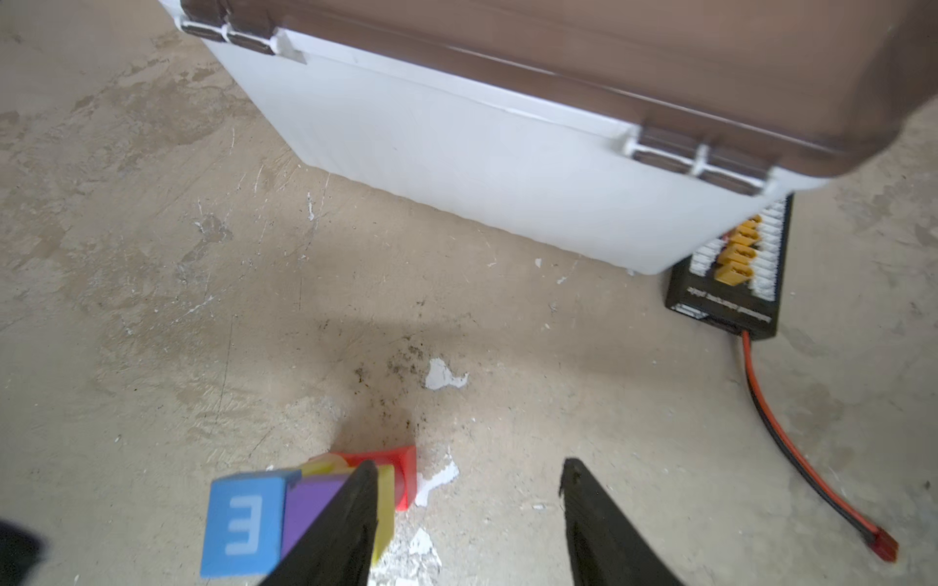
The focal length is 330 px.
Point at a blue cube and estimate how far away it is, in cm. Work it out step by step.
Pixel: (245, 497)
Opposite edges: (206, 518), (282, 527)
Apparent size = √((282 - 206)² + (527 - 518)²) = 77 px
True size ≈ 2.9 cm
Distance = focal length × true size / apparent size = 330 × 2.9 / 77 = 12.4 cm
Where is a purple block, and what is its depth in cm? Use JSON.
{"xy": [310, 493], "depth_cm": 12.5}
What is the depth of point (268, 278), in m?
0.263
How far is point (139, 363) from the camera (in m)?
0.247
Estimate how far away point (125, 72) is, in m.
0.330
